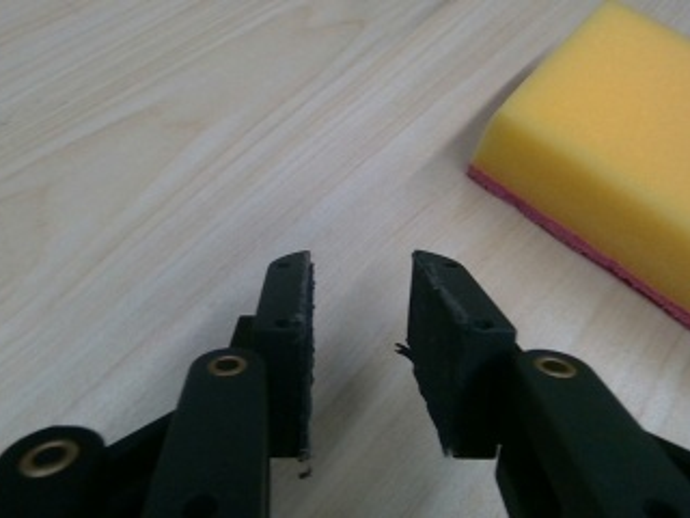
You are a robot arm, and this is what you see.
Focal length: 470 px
Q: How far does point (572,26) lie from the point of view of this shot?
1) 7.7 inches
2) 22.5 inches
3) 13.2 inches
4) 4.5 inches
A: 1)
Q: Range to point (208,126)?
1) 10.1 inches
2) 6.3 inches
A: 2)
Q: Point (233,212) from the sponge located at (652,162), distance?
1) 4.7 inches
2) 7.0 inches
A: 1)
Q: What depth would a depth sensor at the camera report for the sponge located at (652,162)?
1) 3.0 inches
2) 8.4 inches
3) 5.1 inches
4) 1.8 inches
A: 3)
Q: Estimate the distance between the camera and point (654,201).
1) 36.1 inches
2) 9.5 inches
3) 4.9 inches
4) 18.5 inches
A: 3)
Q: Is it point (324,413) or point (233,212) that's farther from the camera?
1) point (233,212)
2) point (324,413)
A: 1)
Q: How far is point (578,188) from where the picture was taken?
1) 5.2 inches
2) 11.1 inches
A: 1)
Q: Tell me how far into the scene point (365,331) sits, measured from the camera.
1) 1.3 inches
2) 0.6 inches
3) 5.2 inches
4) 2.6 inches
A: 3)
